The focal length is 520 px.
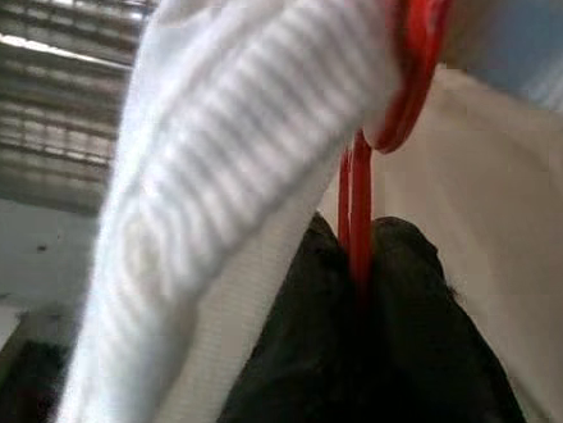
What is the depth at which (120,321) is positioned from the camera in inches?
2.51

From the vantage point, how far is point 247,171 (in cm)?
6.3

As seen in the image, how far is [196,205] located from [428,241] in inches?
1.40

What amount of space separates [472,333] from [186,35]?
0.178 ft

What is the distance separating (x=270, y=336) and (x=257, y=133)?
0.026m

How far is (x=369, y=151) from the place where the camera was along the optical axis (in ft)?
0.253

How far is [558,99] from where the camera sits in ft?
0.192

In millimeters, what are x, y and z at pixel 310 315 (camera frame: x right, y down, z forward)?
(4, 13, 66)

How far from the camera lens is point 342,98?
61mm

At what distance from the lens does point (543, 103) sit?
0.059m

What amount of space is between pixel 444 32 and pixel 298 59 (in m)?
0.018

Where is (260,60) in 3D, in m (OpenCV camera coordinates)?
(-0.003, -0.018, 0.062)

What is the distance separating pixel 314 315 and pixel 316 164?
0.75 inches

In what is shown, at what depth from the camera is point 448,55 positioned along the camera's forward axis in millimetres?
63

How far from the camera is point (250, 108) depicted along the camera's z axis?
0.205ft

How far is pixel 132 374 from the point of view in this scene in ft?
0.209

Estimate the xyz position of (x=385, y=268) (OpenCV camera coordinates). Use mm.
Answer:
(14, 8, 72)
